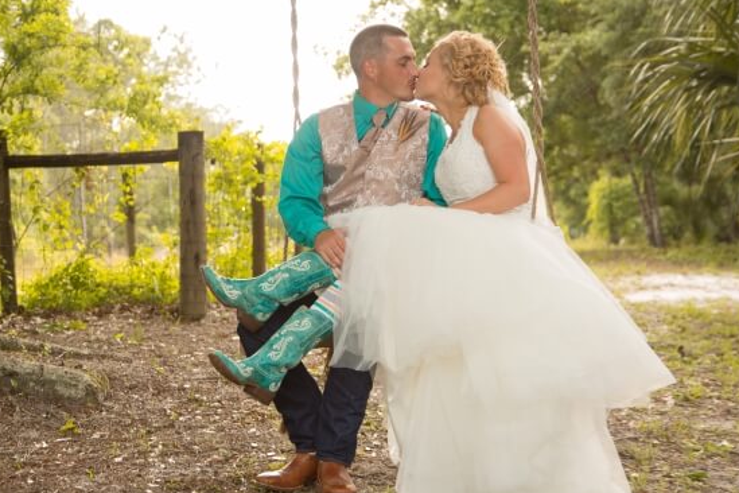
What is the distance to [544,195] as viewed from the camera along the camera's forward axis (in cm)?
353

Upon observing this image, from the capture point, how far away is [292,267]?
3.65 m

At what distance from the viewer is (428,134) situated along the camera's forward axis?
3.84 meters

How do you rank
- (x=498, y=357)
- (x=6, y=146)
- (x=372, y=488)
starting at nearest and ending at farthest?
(x=498, y=357), (x=372, y=488), (x=6, y=146)

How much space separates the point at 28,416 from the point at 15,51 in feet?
23.9

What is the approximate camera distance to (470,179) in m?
3.54

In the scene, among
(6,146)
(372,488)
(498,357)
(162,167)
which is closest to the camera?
(498,357)

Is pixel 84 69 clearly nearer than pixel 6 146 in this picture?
No

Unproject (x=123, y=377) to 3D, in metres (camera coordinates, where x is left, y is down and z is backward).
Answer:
(1.40, 0.74, -5.27)

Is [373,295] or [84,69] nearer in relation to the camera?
[373,295]

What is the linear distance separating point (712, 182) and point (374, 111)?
17662 millimetres

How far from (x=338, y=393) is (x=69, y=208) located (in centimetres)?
562

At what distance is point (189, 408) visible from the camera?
4982 millimetres

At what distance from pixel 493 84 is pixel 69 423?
2508 millimetres

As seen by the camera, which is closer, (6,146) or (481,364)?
(481,364)

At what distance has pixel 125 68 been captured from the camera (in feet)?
50.8

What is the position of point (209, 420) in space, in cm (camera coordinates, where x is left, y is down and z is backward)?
(82, 89, -478)

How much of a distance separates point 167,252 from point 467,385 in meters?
6.56

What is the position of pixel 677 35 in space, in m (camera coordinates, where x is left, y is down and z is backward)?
(-4.76, -3.26, -14.54)

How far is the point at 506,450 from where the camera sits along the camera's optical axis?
3213mm

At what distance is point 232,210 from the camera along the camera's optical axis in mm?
9127

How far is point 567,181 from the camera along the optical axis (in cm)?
3303

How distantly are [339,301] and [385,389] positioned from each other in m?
0.37
